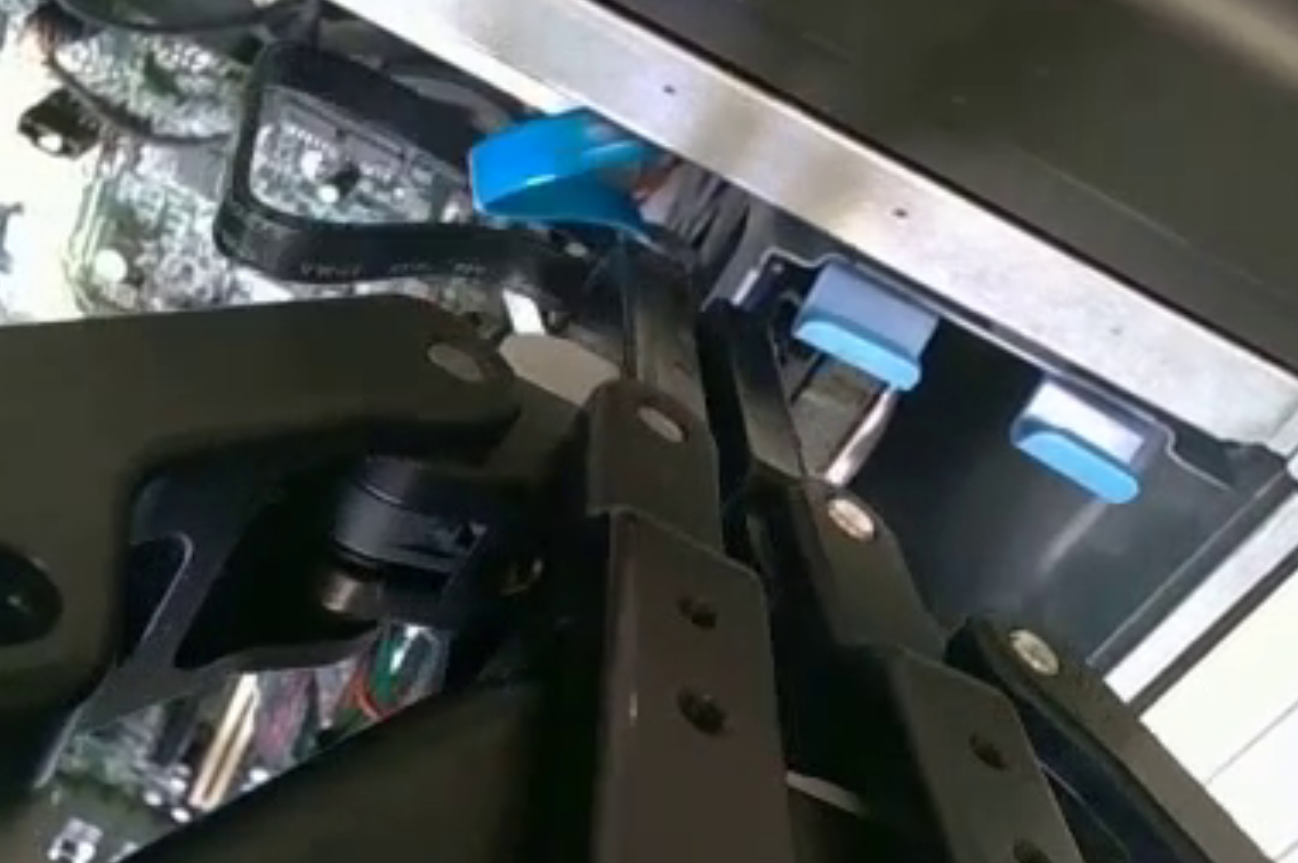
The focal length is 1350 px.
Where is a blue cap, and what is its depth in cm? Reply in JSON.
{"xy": [563, 176], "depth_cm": 15.6}
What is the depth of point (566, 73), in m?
0.14
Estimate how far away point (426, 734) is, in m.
0.08
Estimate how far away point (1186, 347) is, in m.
0.15
